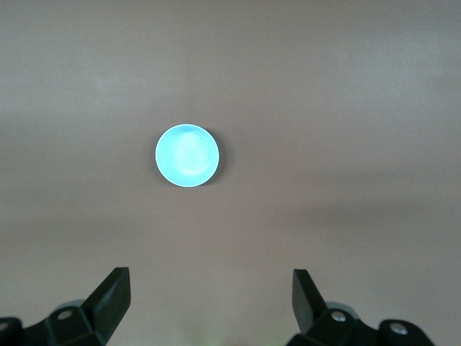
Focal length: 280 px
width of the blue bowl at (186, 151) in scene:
12 cm
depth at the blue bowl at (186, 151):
56 cm
